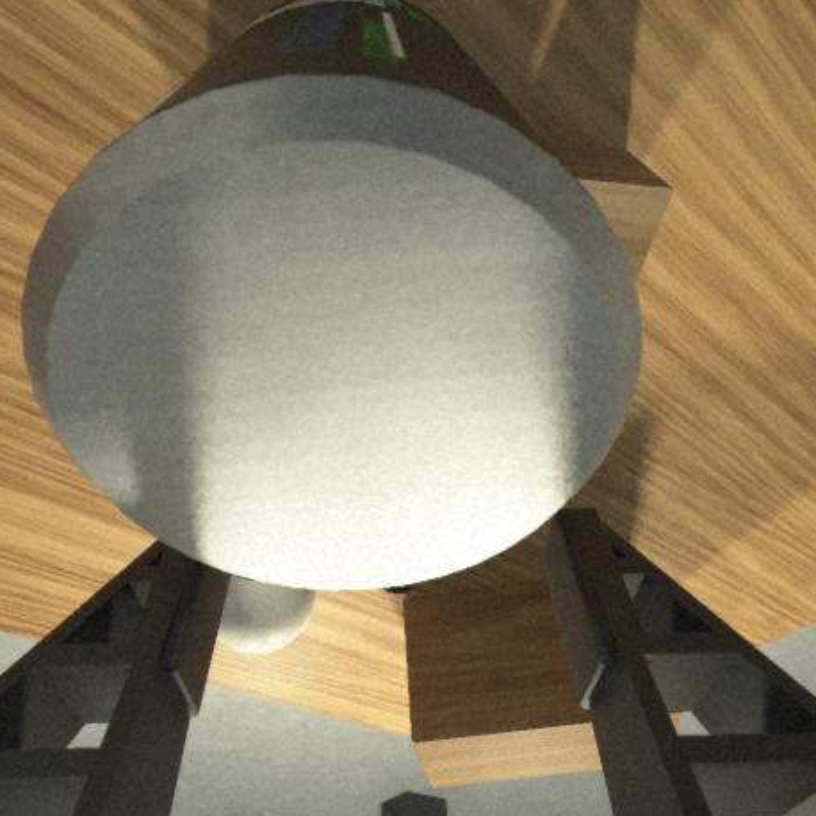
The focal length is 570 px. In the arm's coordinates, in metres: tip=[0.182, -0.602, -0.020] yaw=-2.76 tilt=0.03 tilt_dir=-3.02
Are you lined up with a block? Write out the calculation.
Block: at (494, 688)
Going straight down, the gripper lands at: (380, 365)
Gap right in the image: about 0.047 m
Gap up in the image: about -0.156 m
Image right, in the arm's axes = (cos(yaw), sin(yaw)) = (cos(-2.76), sin(-2.76)) = (-0.928, -0.372)
Image up, in the arm's axes = (-sin(yaw), cos(yaw)) = (0.372, -0.928)
Move = gap right * image right + gap up * image up = 0.047 * (-0.928, -0.372) + (-0.156) * (0.372, -0.928) = (-0.102, 0.127) m
New position = tip + move = (0.182, -0.602) + (-0.102, 0.127) = (0.080, -0.475) m
Distance to move = sqrt((-0.102)^2 + 0.127^2) = 0.163 m
Lined up (within 0.02 m)? 0.163 >= 0.02, so no
